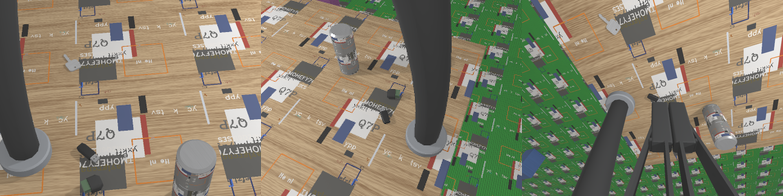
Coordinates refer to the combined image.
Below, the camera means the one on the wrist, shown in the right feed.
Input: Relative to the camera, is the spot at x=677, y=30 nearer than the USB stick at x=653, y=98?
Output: yes
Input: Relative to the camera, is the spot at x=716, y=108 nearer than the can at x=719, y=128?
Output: no
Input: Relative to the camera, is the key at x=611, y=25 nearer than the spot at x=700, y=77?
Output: yes
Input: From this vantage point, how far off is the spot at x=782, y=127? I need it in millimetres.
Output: 496 mm
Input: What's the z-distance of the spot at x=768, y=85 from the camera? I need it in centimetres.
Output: 40.8 cm
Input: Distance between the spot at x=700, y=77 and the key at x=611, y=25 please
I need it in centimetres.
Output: 26.2 cm
